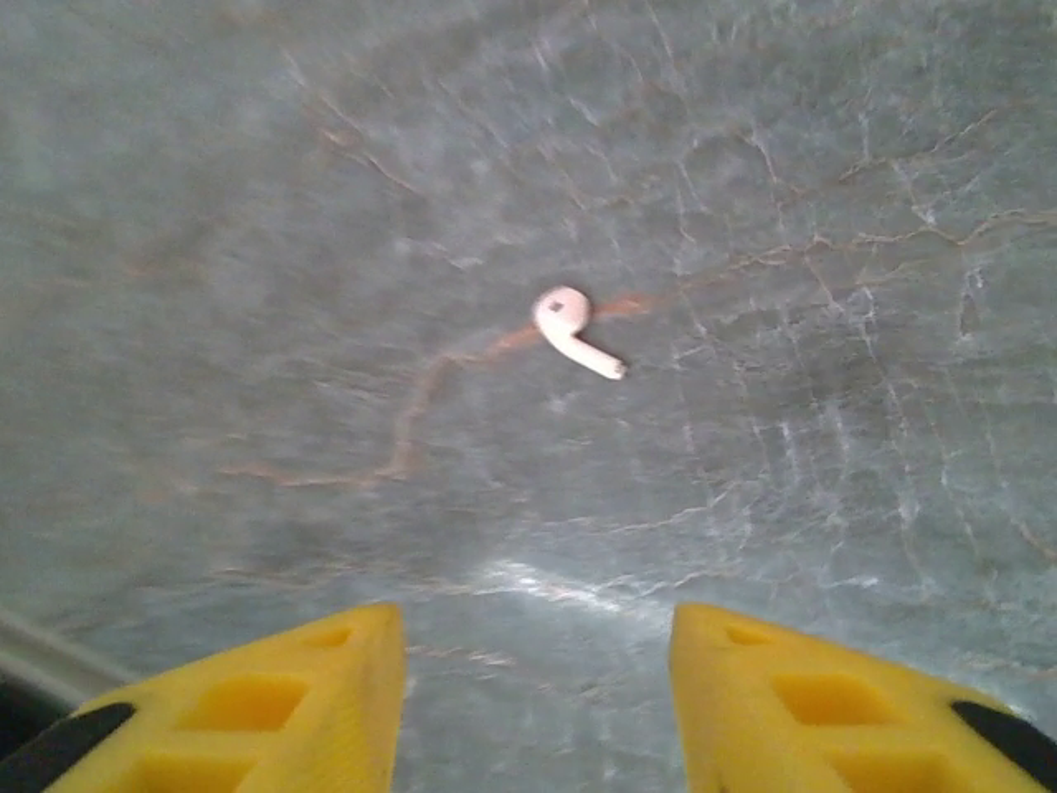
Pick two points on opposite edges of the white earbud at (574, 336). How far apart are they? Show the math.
Physical span ≈ 2.8 cm
Opposite edges: (550, 292), (595, 373)
Span in the image = sqrt((595 - 550)^2 + (373 - 292)^2) = 93 px
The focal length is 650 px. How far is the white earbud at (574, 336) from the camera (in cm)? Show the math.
Depth = focal length * physical span / span in the image = 650 * 2.8 / 93 = 19.6 cm
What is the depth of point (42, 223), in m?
0.311
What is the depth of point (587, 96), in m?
0.195
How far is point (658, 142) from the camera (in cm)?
18.8
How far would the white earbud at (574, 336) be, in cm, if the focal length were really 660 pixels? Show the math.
Depth = focal length * physical span / span in the image = 660 * 2.8 / 93 = 19.9 cm
